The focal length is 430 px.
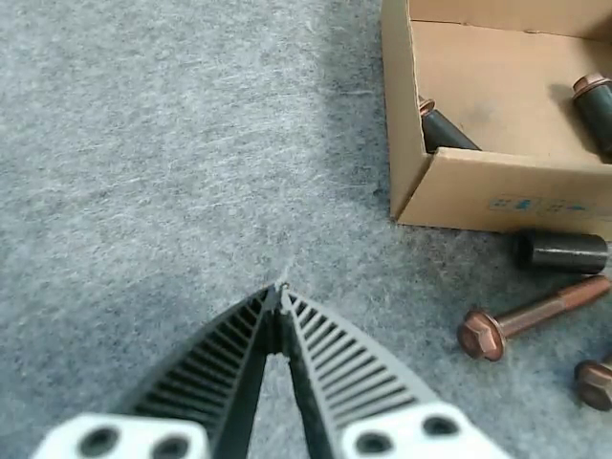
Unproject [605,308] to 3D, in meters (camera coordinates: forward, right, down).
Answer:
(0.189, 0.132, 0.035)

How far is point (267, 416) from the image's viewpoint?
16.2cm

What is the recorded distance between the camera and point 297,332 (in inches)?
4.27

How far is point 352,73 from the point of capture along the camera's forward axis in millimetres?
245

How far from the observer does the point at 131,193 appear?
202mm

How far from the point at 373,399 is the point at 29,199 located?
0.608ft

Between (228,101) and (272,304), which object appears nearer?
(272,304)

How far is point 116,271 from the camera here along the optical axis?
0.604 feet

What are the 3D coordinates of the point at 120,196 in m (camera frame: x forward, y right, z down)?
(0.201, -0.086, -0.015)

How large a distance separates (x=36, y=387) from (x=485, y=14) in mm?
302

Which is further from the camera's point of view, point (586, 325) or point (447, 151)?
point (586, 325)

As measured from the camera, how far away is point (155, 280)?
183 mm

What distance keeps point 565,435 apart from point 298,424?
0.102 meters

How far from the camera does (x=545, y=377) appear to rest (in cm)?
17.4

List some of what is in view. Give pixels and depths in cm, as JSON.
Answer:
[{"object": "box", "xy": [422, 162], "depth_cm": 16.0}, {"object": "bolt", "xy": [530, 316], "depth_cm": 17.6}, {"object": "sleeve", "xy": [563, 251], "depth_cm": 18.5}]

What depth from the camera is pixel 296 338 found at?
10.7cm

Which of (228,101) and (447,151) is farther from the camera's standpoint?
(228,101)

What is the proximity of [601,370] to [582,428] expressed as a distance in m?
0.024
